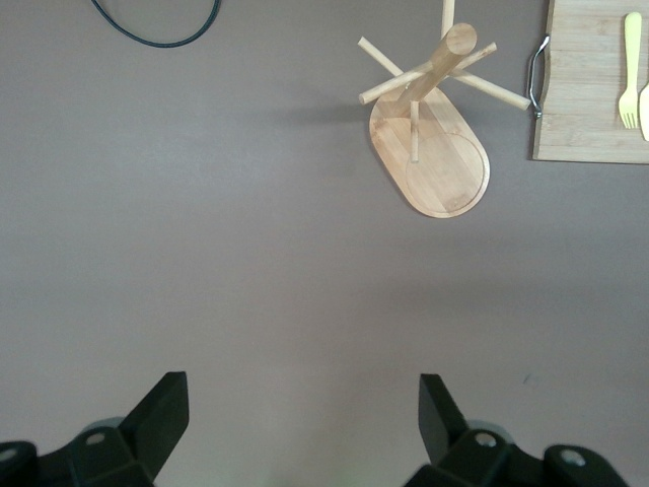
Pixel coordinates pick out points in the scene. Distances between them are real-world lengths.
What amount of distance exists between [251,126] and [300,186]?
0.117 meters

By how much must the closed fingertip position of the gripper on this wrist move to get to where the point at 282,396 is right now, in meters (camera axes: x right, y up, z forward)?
(-0.066, -0.189, 0.500)

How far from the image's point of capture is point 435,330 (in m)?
0.644

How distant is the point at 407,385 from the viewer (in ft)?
2.160

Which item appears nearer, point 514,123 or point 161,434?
point 161,434

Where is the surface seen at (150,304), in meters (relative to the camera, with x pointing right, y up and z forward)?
(-0.291, -0.094, 0.643)

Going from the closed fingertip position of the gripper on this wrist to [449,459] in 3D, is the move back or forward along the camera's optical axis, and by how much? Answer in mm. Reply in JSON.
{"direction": "back", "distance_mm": 66}

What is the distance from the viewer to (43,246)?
2.069 feet

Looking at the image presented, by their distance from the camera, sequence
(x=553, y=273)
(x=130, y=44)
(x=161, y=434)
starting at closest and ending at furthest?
(x=161, y=434) → (x=130, y=44) → (x=553, y=273)

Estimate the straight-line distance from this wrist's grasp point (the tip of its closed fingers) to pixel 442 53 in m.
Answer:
0.295

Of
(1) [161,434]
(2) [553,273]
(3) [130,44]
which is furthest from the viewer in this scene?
(2) [553,273]

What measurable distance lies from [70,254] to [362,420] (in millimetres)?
556

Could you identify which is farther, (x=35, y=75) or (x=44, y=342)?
(x=44, y=342)

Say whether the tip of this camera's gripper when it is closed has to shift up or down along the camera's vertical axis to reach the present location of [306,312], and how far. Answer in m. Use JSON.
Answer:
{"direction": "down", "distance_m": 0.044}

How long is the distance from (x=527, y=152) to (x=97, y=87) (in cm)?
66.6

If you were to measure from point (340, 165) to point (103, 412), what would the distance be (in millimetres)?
580

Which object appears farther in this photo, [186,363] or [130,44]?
[186,363]

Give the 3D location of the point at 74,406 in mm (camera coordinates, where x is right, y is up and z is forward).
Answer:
(-436, -273, 671)

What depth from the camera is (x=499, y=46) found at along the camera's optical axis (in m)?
0.579

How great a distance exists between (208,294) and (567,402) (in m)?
0.628

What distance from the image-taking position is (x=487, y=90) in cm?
35.7

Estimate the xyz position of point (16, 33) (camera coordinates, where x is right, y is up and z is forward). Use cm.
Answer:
(-46.4, 31.9, 58.4)

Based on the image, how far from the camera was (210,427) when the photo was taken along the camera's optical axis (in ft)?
2.211

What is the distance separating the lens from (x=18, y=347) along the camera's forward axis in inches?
25.83

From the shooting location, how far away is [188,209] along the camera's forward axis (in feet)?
2.034

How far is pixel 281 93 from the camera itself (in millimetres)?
593

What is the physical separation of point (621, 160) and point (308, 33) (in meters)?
0.506
